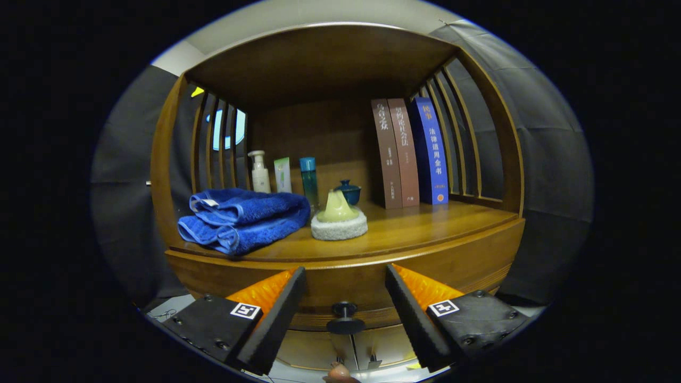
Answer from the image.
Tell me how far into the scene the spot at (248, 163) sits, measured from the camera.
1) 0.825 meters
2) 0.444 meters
2

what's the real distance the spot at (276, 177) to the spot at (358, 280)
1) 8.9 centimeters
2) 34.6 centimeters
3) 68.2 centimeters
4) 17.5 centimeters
2

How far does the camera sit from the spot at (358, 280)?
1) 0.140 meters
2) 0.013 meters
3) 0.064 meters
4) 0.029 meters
1

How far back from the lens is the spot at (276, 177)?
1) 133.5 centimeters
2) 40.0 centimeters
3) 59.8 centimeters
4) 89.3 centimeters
2

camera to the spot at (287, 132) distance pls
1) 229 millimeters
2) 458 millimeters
2

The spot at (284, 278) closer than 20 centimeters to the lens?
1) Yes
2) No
1

